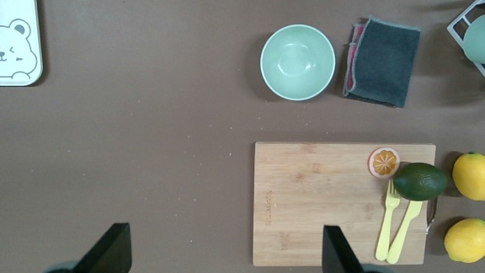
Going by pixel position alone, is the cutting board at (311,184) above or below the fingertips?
In the camera image, the cutting board at (311,184) is above the fingertips.
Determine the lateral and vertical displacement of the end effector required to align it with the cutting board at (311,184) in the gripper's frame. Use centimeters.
Move 12 cm to the right and 12 cm down.
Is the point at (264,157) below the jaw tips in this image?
No.
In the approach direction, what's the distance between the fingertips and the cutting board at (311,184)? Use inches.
Still 16 in.
